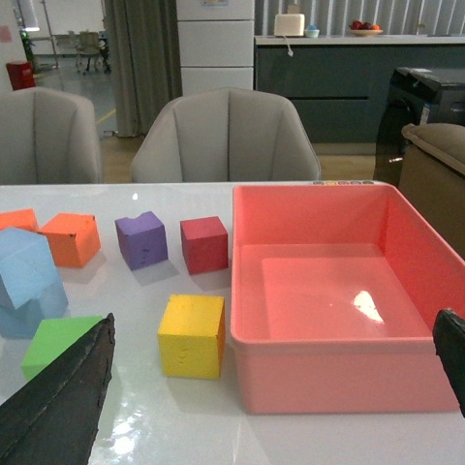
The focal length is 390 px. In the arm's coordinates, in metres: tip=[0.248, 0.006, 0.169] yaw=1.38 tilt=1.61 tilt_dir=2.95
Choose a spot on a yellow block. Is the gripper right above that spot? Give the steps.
Yellow block: at (193, 335)
Spot straight below the gripper: below the picture
Error right in the picture ≈ -0.046 m
Error up in the picture ≈ 0.208 m
Picture right, in the arm's axes = (cos(yaw), sin(yaw)) = (cos(1.38), sin(1.38)) = (0.190, 0.982)
Picture up, in the arm's axes = (-sin(yaw), cos(yaw)) = (-0.982, 0.190)
Move = error right × picture right + error up × picture up = -0.046 × (0.190, 0.982) + 0.208 × (-0.982, 0.190) = (-0.213, -0.006) m
Target = tip + move = (0.248, 0.006) + (-0.213, -0.006) = (0.035, 0.000) m
Distance to move = √((-0.213)² + (-0.006)²) = 0.213 m
Lined up (within 0.02 m)? 0.213 ≥ 0.02, so no
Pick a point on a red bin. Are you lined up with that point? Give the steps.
Red bin: at (343, 379)
Spot straight below the gripper: below the picture
Error right in the picture ≈ 0.086 m
Error up in the picture ≈ 0.159 m
Picture right, in the arm's axes = (cos(yaw), sin(yaw)) = (cos(1.38), sin(1.38)) = (0.190, 0.982)
Picture up, in the arm's axes = (-sin(yaw), cos(yaw)) = (-0.982, 0.190)
Move = error right × picture right + error up × picture up = 0.086 × (0.190, 0.982) + 0.159 × (-0.982, 0.190) = (-0.140, 0.115) m
Target = tip + move = (0.248, 0.006) + (-0.140, 0.115) = (0.108, 0.121) m
Distance to move = √((-0.140)² + 0.115²) = 0.181 m
Lined up (within 0.02 m)? 0.181 ≥ 0.02, so no
